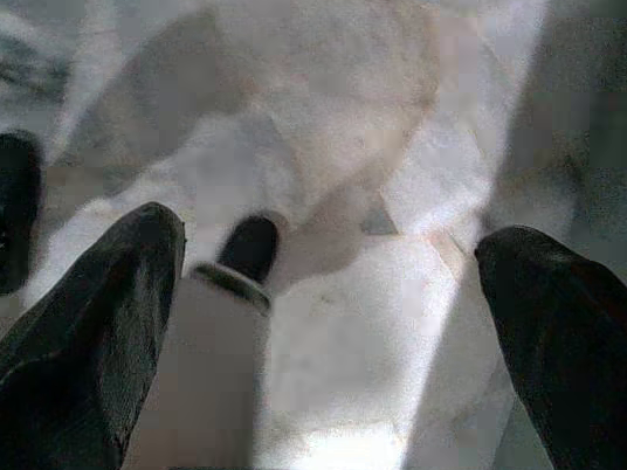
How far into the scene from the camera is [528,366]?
89 millimetres

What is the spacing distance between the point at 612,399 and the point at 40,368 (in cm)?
7.6

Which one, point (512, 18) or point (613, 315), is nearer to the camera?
point (613, 315)

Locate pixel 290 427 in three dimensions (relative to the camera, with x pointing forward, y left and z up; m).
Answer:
(0.672, 0.033, -0.268)

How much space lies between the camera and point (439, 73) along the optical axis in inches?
25.51

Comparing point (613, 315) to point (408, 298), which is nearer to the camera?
point (613, 315)

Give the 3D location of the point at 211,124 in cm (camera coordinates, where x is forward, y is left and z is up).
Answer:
(60.5, 13.3, 14.3)

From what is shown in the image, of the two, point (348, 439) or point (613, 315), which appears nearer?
point (613, 315)

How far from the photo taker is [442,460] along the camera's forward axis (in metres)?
0.716

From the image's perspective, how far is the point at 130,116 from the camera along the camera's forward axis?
58.6 centimetres

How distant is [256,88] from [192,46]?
0.315 feet

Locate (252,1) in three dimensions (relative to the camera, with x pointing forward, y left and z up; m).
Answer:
(0.593, 0.079, 0.298)

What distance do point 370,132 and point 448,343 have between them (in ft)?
1.055

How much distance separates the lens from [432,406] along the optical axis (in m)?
0.706

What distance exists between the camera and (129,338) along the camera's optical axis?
0.072m

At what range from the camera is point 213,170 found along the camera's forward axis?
0.613m

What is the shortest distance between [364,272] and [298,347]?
0.450 ft

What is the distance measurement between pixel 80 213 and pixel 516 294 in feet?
1.981

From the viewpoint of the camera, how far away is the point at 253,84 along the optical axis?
60.7cm

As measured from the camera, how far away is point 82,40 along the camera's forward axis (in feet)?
1.843

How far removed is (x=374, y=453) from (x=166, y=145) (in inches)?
20.41
